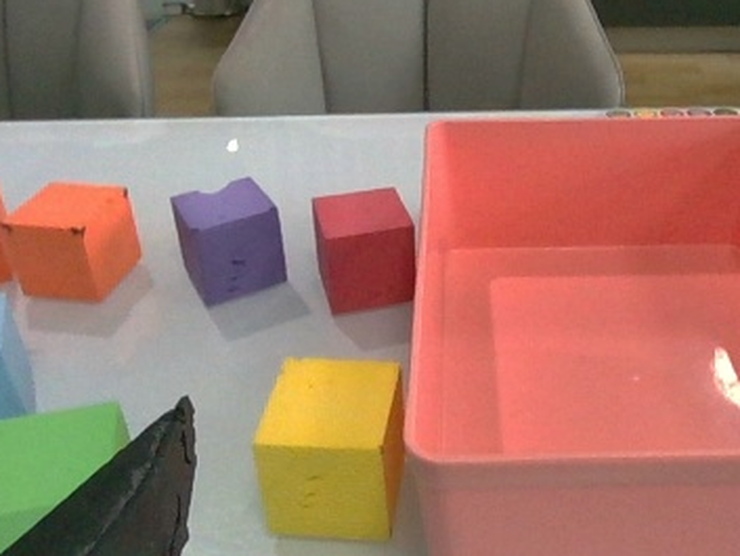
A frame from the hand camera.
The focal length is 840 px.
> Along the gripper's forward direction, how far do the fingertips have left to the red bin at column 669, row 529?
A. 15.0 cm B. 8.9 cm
A.
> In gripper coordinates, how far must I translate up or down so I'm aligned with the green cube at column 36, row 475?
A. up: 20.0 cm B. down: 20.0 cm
B.
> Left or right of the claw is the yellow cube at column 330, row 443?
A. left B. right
A.
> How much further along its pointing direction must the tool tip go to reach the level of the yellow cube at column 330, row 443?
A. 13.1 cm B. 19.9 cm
B.
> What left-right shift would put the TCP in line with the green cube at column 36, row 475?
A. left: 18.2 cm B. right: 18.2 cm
A.
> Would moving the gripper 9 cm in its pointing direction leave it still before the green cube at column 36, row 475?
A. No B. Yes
B.
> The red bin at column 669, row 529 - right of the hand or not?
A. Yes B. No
A.
